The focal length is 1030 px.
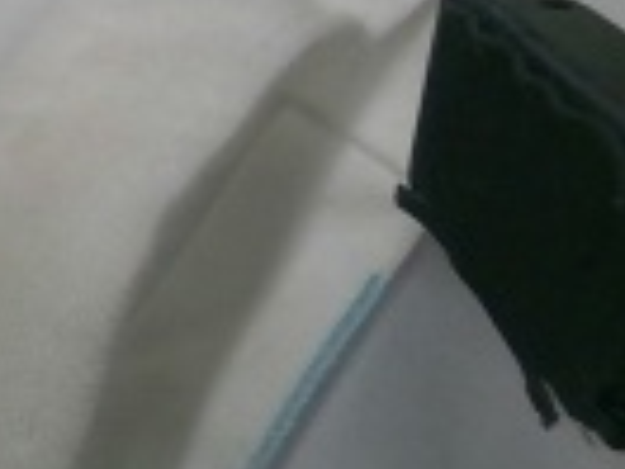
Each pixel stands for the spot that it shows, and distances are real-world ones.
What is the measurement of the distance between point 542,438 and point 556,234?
0.06m

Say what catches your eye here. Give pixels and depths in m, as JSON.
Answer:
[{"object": "hem", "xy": [291, 419], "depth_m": 0.136}]

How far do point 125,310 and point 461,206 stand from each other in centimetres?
4.3

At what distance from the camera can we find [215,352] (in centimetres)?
13.2

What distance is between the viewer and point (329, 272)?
0.14m

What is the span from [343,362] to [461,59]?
5.2 centimetres

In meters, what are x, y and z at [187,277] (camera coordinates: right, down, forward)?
(-0.016, 0.006, 0.134)

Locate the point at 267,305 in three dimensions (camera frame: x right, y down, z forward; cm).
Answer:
(-0.6, 0.9, 13.5)

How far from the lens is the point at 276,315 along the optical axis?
13.5cm

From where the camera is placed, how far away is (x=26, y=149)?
13.0cm

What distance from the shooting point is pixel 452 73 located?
0.11 meters

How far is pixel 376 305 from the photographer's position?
0.15 meters

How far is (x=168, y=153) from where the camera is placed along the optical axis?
13.1 cm

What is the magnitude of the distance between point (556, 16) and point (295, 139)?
0.147ft

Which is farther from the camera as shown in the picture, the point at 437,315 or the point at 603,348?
the point at 437,315

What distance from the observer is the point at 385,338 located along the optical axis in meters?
0.15

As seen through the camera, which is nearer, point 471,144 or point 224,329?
point 471,144
